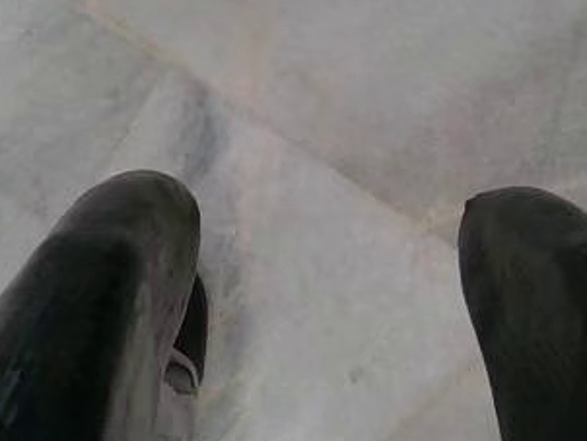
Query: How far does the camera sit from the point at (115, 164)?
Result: 631 mm
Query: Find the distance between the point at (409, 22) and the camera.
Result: 641 mm
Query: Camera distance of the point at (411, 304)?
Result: 656 mm
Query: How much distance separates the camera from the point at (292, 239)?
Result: 645 mm
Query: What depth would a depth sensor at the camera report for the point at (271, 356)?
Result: 650 mm
